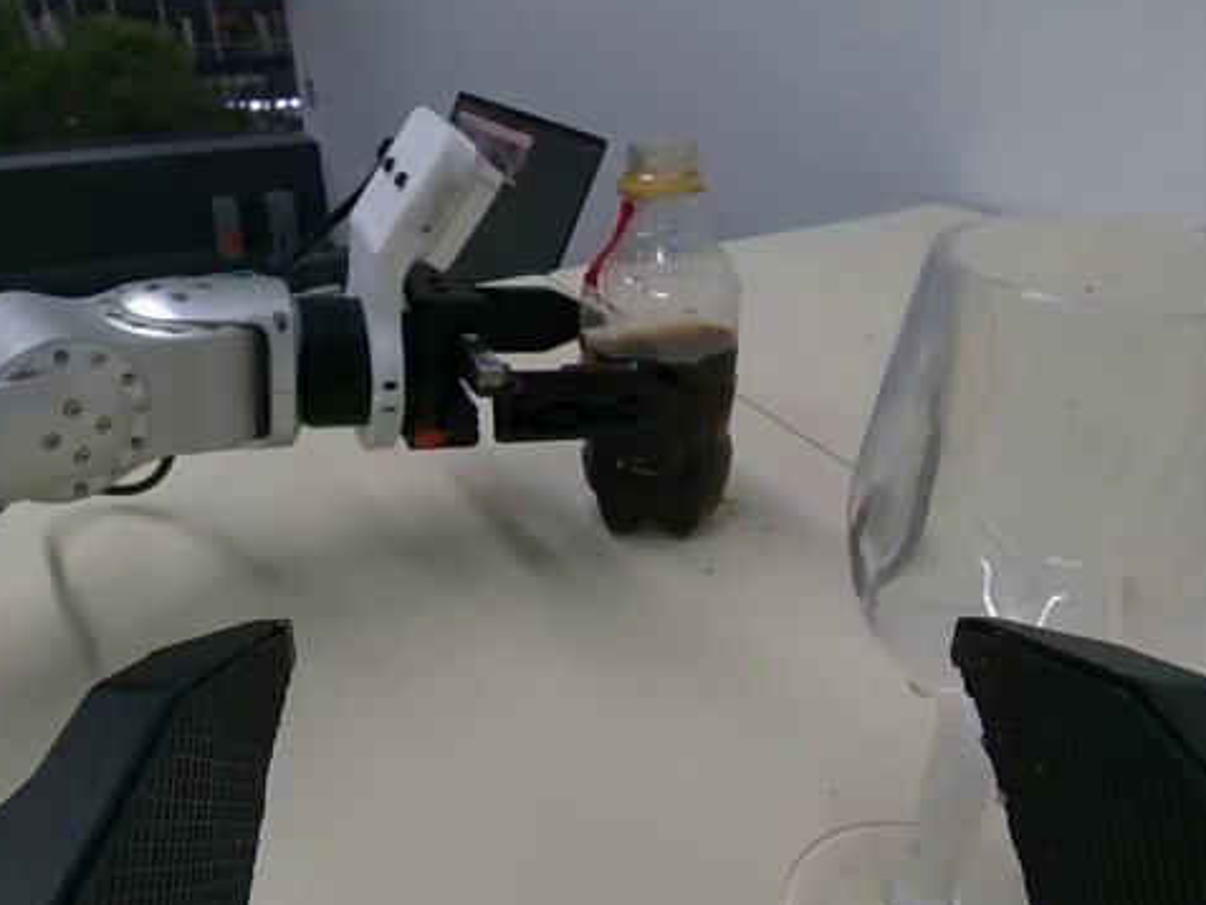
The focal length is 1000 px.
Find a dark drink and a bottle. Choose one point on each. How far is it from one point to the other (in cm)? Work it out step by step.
Dark drink: at (656, 473), depth ≈ 38.6 cm
Bottle: at (663, 284), depth ≈ 35.7 cm
Difference in the image plane ≈ 6.6 cm
Depth difference = 38.6 − 35.7 = 2.9 cm
Distance = √(difference in the image plane² + depth difference²) = √(6.6² + 2.9²) = 7.2 cm
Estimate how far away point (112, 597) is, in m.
0.376
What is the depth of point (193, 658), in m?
0.085
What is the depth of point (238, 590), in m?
0.377
